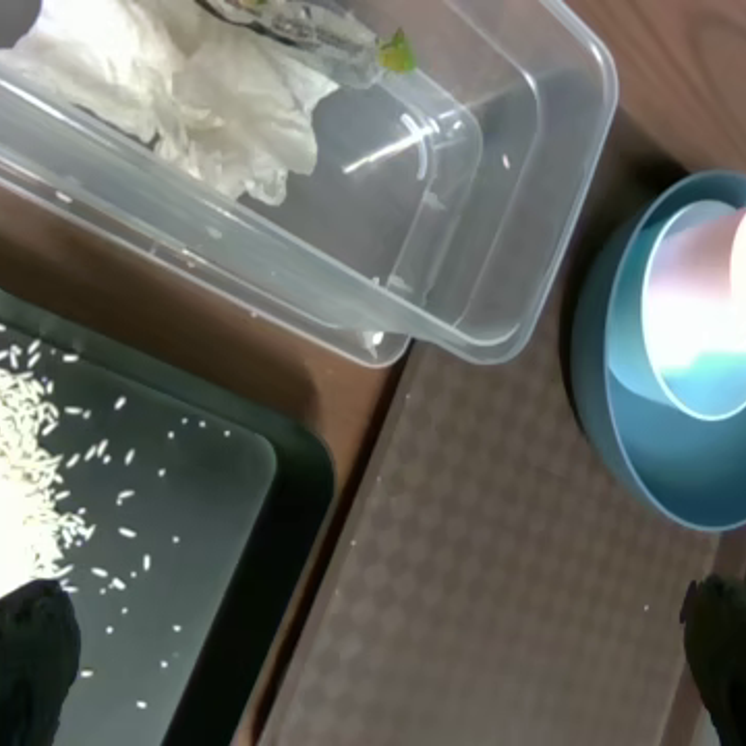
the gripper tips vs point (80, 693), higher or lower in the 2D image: higher
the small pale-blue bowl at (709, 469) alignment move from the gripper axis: 205 millimetres right and 161 millimetres down
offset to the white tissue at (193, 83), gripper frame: 65 millimetres left, 60 millimetres up and 190 millimetres forward
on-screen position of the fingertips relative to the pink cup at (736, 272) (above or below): below
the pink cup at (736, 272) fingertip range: 285 millimetres
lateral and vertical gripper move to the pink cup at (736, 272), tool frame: 168 millimetres right and 22 millimetres down
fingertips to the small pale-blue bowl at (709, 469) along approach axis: 274 millimetres
